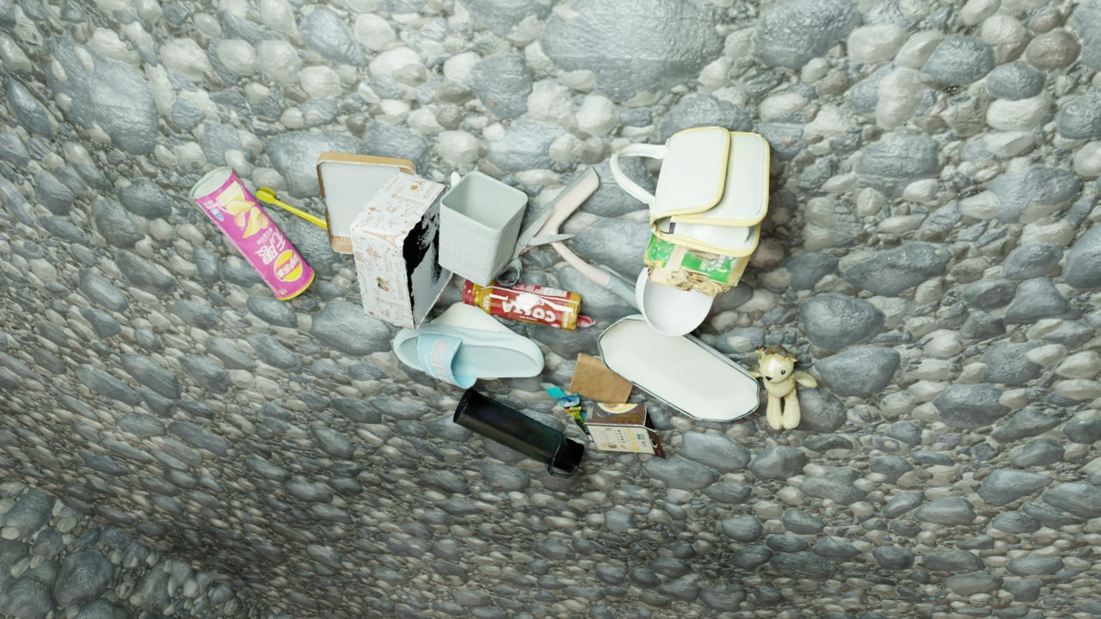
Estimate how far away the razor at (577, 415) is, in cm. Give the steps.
Opposite edges: (553, 397), (591, 439)
Actual size parallel to the image plane ~ 10.1 cm
Size in pixels = sqrt((591 - 553)**2 + (439 - 397)**2) = 57 px
Focal length ~ 790 px
Distance = focal length * actual size / size in pixels = 790 * 10.1 / 57 = 140.0 cm
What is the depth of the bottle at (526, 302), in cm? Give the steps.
Opposite edges: (461, 296), (592, 320)
Actual size parallel to the image plane ~ 19.8 cm
Size in pixels = sqrt((592 - 461)**2 + (320 - 296)**2) = 133 px
Distance = focal length * actual size / size in pixels = 790 * 19.8 / 133 = 117.6 cm
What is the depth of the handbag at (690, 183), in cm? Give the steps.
Opposite edges: (612, 174), (769, 174)
Actual size parallel to the image plane ~ 17.4 cm
Size in pixels = 769 - 612 = 157 px
Distance = focal length * actual size / size in pixels = 790 * 17.4 / 157 = 87.6 cm
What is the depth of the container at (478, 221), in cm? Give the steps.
Opposite edges: (497, 180), (455, 273)
Actual size parallel to the image plane ~ 13.6 cm
Size in pixels = sqrt((497 - 455)**2 + (273 - 180)**2) = 102 px
Distance = focal length * actual size / size in pixels = 790 * 13.6 / 102 = 105.3 cm
